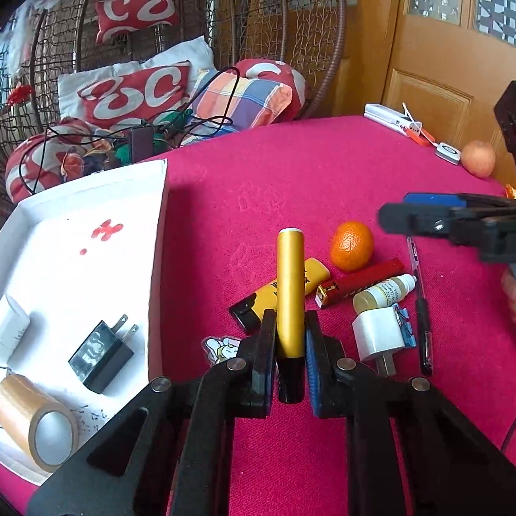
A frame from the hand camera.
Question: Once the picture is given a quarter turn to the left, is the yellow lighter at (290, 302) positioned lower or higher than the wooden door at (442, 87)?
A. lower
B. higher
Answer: A

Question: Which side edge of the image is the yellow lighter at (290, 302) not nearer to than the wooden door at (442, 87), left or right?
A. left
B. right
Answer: B

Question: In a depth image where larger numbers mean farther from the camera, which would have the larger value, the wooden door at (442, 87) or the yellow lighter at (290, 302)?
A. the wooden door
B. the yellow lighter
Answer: A

